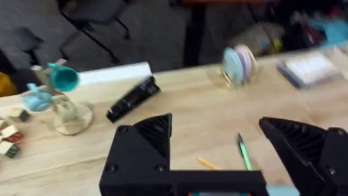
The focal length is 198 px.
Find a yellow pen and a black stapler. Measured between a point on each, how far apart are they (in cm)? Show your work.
Yellow pen: at (206, 163), depth ≈ 49.5 cm
Black stapler: at (133, 98), depth ≈ 58.8 cm
Offset in the image plane ≈ 25.9 cm
Depth offset = 58.8 − 49.5 = 9.3 cm
Straight-line distance = √(offset in the image plane² + depth offset²) = √(25.9² + 9.3²) = 27.5 cm
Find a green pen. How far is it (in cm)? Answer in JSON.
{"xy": [244, 152], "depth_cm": 50.8}
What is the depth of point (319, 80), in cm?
66.6
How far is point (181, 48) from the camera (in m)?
2.101
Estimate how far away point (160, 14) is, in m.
2.496
